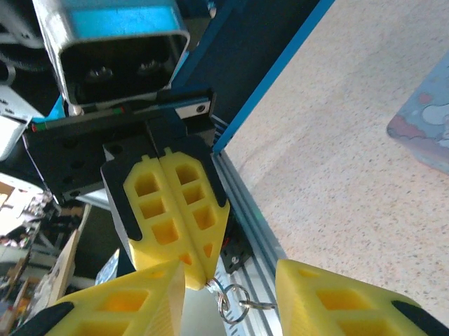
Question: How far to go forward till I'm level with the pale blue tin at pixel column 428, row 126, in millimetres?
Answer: around 198 mm

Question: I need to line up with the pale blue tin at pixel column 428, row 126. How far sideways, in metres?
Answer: right 0.201 m

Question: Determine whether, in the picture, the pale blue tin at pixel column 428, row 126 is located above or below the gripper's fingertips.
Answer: above

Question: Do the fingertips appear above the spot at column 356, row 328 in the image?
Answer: yes

